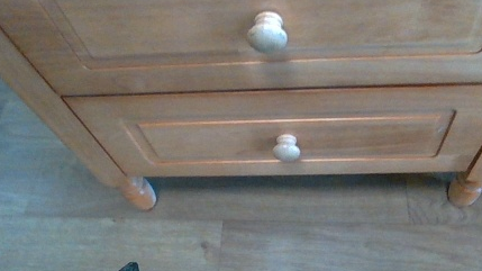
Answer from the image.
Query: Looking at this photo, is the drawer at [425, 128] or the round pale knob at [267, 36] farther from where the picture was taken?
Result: the drawer
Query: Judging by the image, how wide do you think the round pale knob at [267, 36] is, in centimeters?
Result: ~2.3 centimeters
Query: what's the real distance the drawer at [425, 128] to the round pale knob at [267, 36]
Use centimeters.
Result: ~18.9 centimeters
